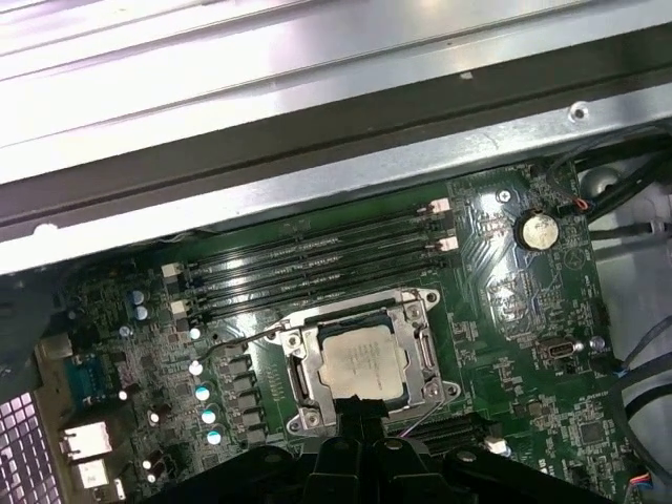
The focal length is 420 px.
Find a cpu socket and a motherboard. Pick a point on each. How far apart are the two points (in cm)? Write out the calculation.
Cpu socket: pixel (364, 347), depth ~ 23.3 cm
Motherboard: pixel (442, 299), depth ~ 24.0 cm
Difference across the image ~ 5.2 cm
Depth difference = 24.0 - 23.3 = 0.7 cm
Distance = sqrt(difference across the image**2 + depth difference**2) = sqrt(5.2**2 + 0.7**2) = 5.2 cm
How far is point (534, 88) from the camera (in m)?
0.086
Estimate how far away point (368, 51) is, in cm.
25.8
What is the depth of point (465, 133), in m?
0.088
